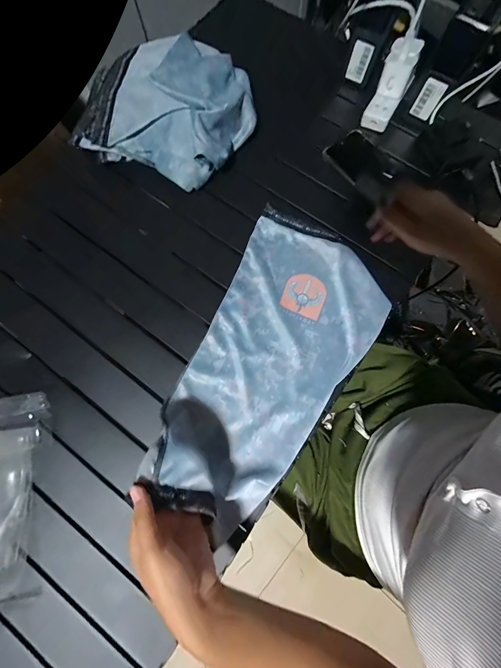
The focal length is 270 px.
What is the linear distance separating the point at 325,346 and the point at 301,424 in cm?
10.8

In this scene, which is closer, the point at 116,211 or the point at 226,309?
the point at 226,309

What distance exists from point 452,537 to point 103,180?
592 millimetres

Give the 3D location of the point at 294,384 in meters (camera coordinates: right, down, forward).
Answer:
(0.059, 0.067, 0.359)

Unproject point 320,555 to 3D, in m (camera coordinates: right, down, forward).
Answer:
(0.102, 0.326, 0.394)

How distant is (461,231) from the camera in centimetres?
28.5

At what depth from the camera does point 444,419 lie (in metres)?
0.312

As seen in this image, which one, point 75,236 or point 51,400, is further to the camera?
point 75,236

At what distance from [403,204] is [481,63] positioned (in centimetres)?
26.3

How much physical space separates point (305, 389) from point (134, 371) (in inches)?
9.14

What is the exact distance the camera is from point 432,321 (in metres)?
0.711

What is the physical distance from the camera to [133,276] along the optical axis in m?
0.403

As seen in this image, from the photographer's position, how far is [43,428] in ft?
1.139

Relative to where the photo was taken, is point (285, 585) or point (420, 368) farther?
point (285, 585)

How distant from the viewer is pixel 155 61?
0.415 meters

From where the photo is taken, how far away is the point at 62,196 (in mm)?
420

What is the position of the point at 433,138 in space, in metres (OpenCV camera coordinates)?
(0.285, -0.304, 0.418)

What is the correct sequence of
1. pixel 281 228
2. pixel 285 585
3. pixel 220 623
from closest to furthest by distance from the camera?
pixel 220 623 → pixel 281 228 → pixel 285 585

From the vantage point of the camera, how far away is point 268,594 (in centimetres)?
65.4

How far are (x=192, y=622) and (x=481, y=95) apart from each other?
4.929 ft

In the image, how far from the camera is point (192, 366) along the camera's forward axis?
1.196ft

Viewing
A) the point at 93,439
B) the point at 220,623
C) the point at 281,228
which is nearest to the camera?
the point at 220,623

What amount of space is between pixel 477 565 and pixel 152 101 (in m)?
0.613
